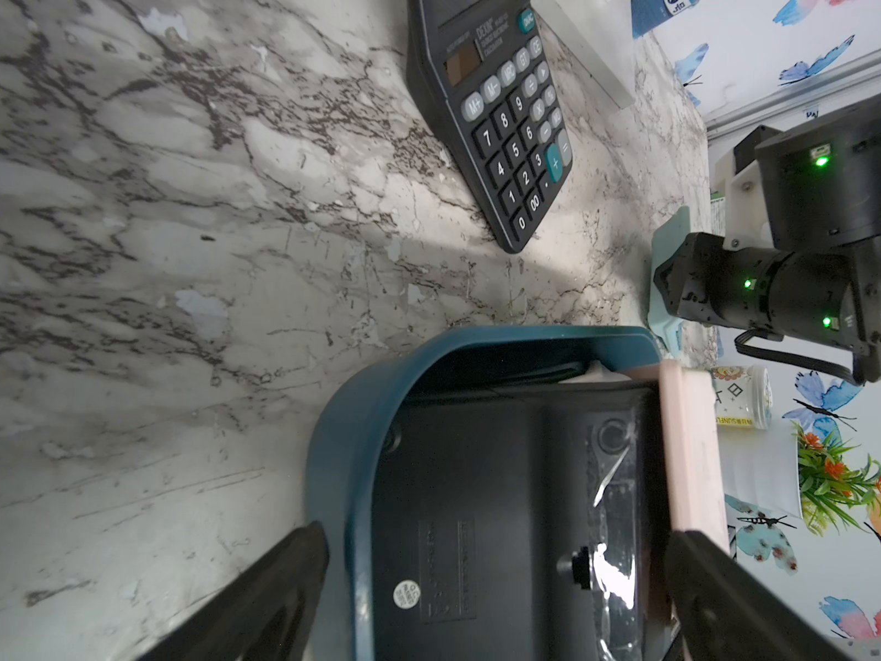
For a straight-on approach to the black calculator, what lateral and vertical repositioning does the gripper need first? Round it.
The offset is 1 cm to the left and 12 cm up.

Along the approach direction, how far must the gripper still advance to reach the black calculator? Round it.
Something like 17 cm.

